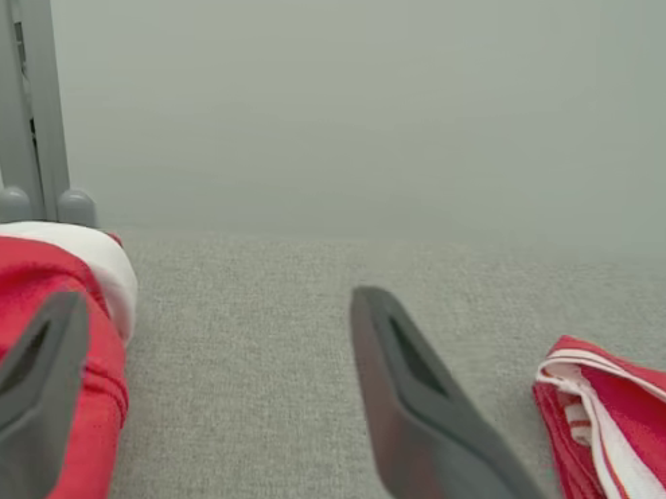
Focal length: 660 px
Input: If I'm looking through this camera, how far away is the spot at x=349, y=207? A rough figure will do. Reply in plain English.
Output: It's roughly 742 mm from the lens.
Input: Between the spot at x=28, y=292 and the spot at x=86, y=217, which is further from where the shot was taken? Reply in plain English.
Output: Farther: the spot at x=86, y=217
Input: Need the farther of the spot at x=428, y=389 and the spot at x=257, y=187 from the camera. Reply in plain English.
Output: Farther: the spot at x=257, y=187
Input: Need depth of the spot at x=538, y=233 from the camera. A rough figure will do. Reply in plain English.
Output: About 784 mm.
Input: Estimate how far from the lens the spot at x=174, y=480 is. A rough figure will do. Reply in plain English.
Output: Looks like 237 mm.
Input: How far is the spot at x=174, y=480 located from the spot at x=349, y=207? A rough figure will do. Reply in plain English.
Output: 527 mm
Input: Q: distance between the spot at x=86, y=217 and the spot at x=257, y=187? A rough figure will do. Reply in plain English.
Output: I'd say 193 mm.
